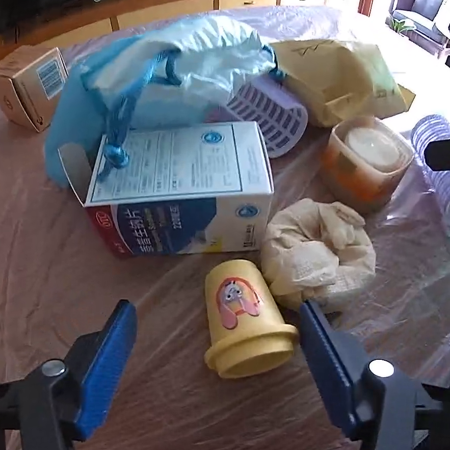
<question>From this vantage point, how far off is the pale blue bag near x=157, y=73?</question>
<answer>It's 9.8 cm away.</answer>
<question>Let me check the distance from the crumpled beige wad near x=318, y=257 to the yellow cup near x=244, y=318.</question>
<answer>Best guess: 4.2 cm.</answer>
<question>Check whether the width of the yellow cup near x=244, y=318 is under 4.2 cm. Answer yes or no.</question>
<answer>yes</answer>
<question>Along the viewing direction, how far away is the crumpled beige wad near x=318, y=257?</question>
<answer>Approximately 12.2 cm.</answer>
